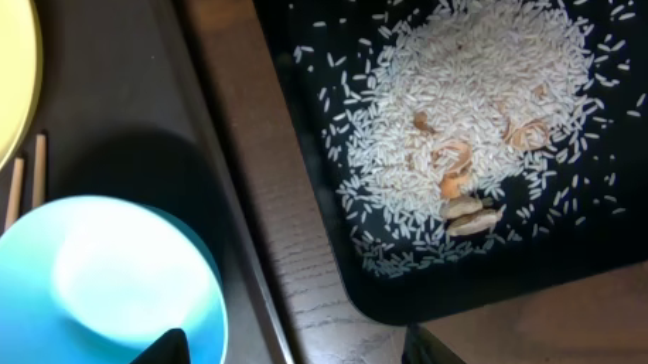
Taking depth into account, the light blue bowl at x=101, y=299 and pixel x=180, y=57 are 0.141 meters apart.
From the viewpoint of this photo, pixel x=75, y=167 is 0.240 meters away.
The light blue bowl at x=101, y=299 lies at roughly 0.247 meters from the camera.
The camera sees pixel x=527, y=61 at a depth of 0.230 meters.
